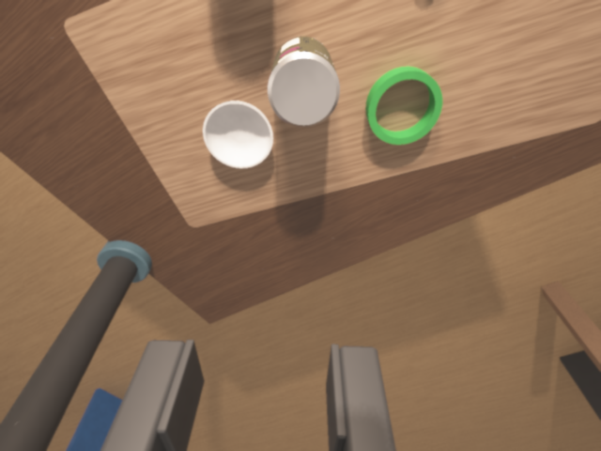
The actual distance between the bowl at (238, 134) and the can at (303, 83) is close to 6.7 inches.
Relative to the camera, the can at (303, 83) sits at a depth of 13.2 inches.
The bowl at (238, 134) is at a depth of 18.8 inches.
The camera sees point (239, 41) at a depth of 16.2 inches.
